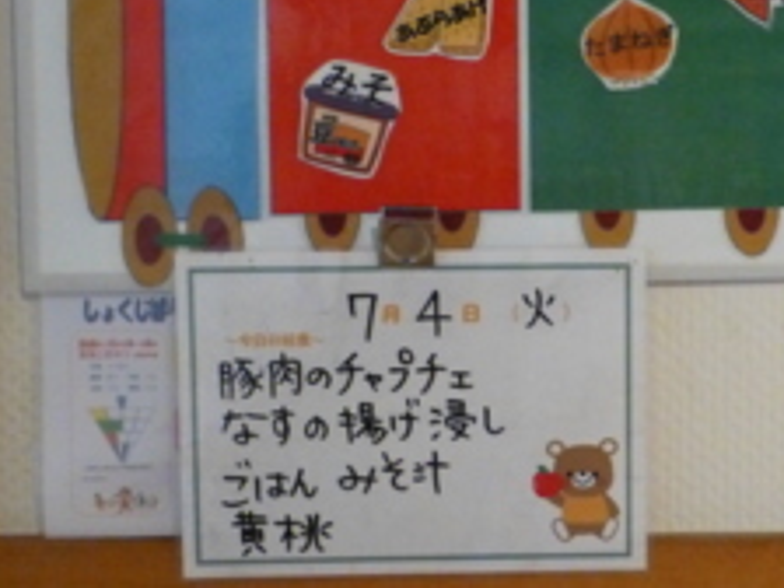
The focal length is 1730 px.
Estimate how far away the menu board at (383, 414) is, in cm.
111.2
